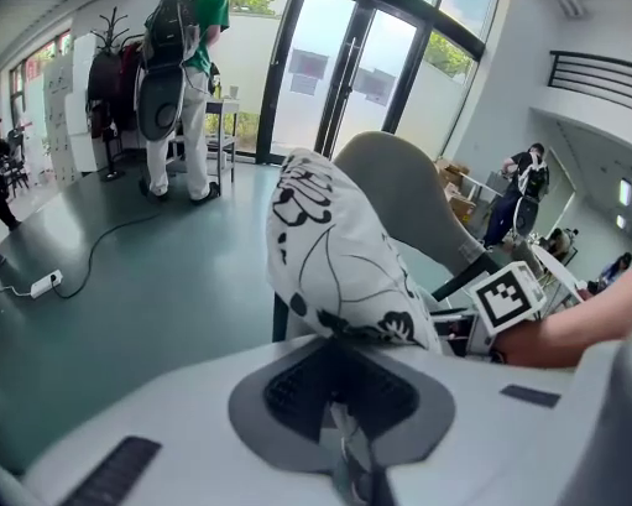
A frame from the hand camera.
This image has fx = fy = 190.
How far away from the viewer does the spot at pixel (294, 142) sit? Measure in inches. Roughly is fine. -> 87 inches.
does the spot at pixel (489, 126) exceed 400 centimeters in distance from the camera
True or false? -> False.
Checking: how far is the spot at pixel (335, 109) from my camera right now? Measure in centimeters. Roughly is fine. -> 193 centimeters.
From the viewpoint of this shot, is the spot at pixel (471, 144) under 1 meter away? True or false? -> False.
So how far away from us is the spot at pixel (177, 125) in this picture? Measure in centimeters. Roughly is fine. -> 118 centimeters.
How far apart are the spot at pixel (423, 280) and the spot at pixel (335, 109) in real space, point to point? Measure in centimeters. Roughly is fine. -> 217 centimeters.
